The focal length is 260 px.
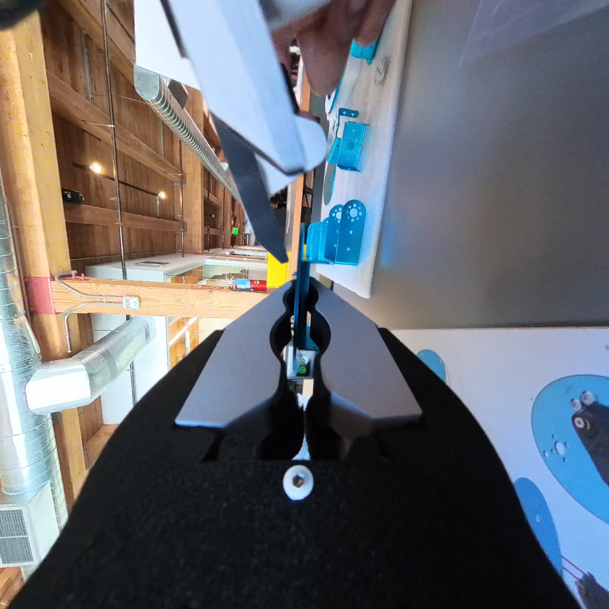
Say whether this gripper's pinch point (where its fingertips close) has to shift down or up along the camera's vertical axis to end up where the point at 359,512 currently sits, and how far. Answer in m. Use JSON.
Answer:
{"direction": "down", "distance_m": 0.052}

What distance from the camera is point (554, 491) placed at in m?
0.084

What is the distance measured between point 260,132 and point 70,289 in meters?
3.055

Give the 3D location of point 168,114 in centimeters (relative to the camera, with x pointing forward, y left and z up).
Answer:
(393.8, 209.0, 293.6)

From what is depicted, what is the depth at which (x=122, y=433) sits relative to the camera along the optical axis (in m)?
0.062

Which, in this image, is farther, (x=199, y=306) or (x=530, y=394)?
(x=199, y=306)

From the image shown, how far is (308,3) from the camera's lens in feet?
0.212

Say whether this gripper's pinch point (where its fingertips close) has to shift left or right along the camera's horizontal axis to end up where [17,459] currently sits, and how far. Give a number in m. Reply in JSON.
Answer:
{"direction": "left", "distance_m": 2.398}

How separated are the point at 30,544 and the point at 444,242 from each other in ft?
12.700

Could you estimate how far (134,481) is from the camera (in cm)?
5.3

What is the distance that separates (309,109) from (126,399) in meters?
4.865

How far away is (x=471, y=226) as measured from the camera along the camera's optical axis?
126 millimetres

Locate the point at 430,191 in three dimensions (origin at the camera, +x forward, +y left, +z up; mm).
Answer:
(160, -79, 71)

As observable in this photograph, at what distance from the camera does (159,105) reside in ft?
12.125

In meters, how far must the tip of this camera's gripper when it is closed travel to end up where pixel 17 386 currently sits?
3.031

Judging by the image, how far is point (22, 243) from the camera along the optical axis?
215.6 centimetres

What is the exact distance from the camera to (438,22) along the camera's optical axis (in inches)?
6.39

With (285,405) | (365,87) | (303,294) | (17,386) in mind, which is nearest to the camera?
(285,405)

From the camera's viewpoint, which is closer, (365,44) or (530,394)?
(530,394)

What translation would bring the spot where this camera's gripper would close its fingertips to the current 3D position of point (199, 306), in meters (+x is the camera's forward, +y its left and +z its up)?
(2.325, 1.014, -0.031)

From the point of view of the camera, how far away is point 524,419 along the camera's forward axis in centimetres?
9.5

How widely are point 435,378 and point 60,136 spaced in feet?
15.504

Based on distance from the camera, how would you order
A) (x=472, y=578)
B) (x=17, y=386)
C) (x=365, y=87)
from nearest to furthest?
(x=472, y=578)
(x=365, y=87)
(x=17, y=386)

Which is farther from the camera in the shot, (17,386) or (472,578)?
(17,386)

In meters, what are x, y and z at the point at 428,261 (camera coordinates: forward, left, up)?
(0.158, -0.077, 0.027)

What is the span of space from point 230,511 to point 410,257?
174 mm
